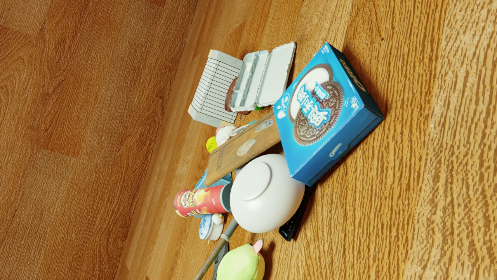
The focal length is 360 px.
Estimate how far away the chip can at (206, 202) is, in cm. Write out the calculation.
Edges: (173, 204), (229, 197)
Actual span across the view ~ 16.6 cm
Apparent span = sqrt((229 - 173)**2 + (204 - 197)**2) = 56 px
Depth = focal length * actual span / apparent span = 360 * 16.6 / 56 = 106.7 cm
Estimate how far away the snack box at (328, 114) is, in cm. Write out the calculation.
Edges: (289, 172), (371, 96)
Actual span across the view ~ 22.5 cm
Apparent span = sqrt((371 - 289)**2 + (172 - 96)**2) = 112 px
Depth = focal length * actual span / apparent span = 360 * 22.5 / 112 = 72.3 cm
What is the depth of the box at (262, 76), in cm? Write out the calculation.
Edges: (293, 42), (232, 111)
Actual span across the view ~ 26.3 cm
Apparent span = sqrt((293 - 232)**2 + (111 - 42)**2) = 92 px
Depth = focal length * actual span / apparent span = 360 * 26.3 / 92 = 102.9 cm
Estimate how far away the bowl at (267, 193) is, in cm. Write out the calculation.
Edges: (267, 154), (267, 232)
Actual span across the view ~ 16.0 cm
Apparent span = 232 - 154 = 78 px
Depth = focal length * actual span / apparent span = 360 * 16.0 / 78 = 73.8 cm
